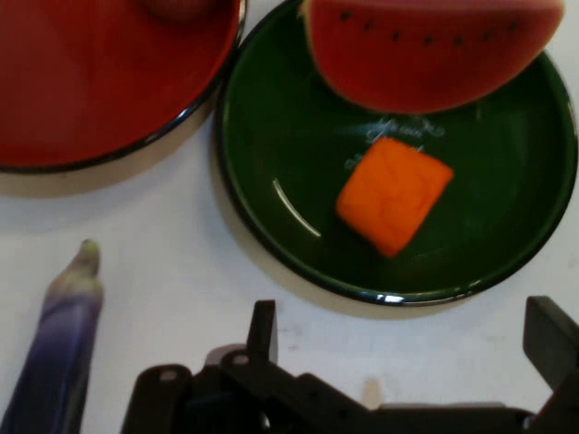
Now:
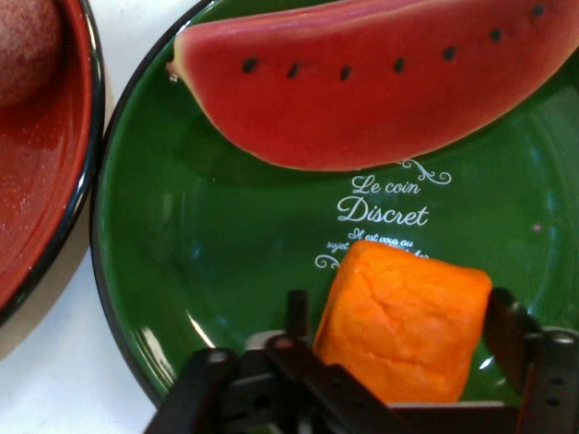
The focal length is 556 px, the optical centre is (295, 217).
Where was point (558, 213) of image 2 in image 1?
[506, 167]
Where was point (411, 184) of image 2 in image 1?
[417, 131]
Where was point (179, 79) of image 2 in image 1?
[301, 17]
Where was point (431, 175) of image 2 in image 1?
[431, 128]
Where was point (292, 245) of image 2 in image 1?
[334, 150]
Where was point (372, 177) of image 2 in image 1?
[394, 120]
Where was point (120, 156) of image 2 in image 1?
[245, 63]
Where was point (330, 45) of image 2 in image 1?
[392, 16]
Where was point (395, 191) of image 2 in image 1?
[406, 132]
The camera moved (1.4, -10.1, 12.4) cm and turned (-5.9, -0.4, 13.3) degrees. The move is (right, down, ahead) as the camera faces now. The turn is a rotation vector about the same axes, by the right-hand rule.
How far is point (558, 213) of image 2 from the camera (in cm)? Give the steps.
In image 1: (506, 167)
Lens distortion: small
Corrected for the turn = (506, 167) rotated by (5.9, 0.4, -13.3) degrees = (490, 60)
Parallax in y = 60 - 213 = -153 px
Pixels from centre = 60 - 217 = -157 px
Depth = (focal length * move down - pixels from centre * move ahead) / parallax = (556 * (-10.1) - (-157) * 12.4) / (-153) = (-5615.6 - (-1946.8)) / (-153) = -3668.8 / (-153) = 24.0 cm
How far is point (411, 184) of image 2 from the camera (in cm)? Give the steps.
In image 1: (417, 131)
Lens distortion: small
Corrected for the turn = (417, 131) rotated by (5.9, 0.4, -13.3) degrees = (394, 44)
Parallax in y = 44 - 184 = -140 px
Pixels from centre = 44 - 217 = -173 px
Depth = (focal length * move down - pixels from centre * move ahead) / parallax = (556 * (-10.1) - (-173) * 12.4) / (-140) = (-5615.6 - (-2145.2)) / (-140) = -3470.4 / (-140) = 24.8 cm
